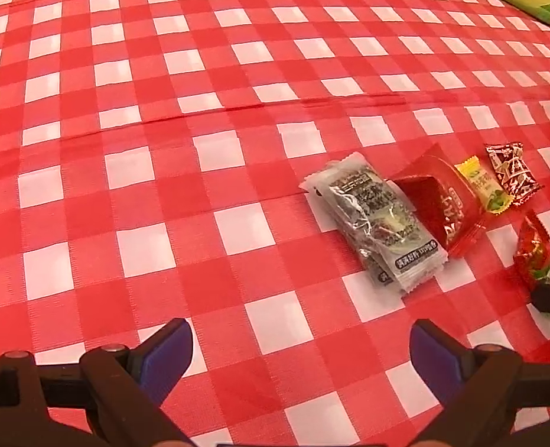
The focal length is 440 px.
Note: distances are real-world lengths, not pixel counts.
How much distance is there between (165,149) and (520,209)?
0.255 meters

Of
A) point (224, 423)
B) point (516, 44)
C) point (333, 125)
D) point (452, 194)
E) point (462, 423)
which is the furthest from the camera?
point (516, 44)

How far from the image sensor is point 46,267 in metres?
0.217

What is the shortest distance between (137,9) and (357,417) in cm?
37.2

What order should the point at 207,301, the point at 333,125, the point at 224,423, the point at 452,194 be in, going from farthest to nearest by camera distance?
the point at 333,125
the point at 452,194
the point at 207,301
the point at 224,423

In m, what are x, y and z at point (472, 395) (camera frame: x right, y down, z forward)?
(0.038, 0.033, 0.074)

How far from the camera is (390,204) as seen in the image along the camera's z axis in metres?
0.248

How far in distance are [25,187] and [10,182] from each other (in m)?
0.012

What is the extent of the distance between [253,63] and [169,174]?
0.131 metres

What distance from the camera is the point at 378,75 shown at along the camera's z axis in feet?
1.150

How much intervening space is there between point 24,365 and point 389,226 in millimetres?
198

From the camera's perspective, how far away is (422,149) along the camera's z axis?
307 mm

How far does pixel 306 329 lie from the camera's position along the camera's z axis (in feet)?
0.730

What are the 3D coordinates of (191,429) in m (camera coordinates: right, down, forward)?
(-0.040, 0.095, 0.187)

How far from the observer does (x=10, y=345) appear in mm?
191

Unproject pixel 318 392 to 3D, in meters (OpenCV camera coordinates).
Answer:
(0.021, 0.083, 0.205)

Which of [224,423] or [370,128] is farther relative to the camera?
[370,128]

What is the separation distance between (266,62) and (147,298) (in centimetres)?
21.3

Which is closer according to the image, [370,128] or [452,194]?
[452,194]

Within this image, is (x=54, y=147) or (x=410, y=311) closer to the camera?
(x=410, y=311)

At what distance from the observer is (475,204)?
25.3 cm

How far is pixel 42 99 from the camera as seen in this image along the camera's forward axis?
0.933 ft

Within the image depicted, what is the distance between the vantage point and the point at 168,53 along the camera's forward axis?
1.076 ft
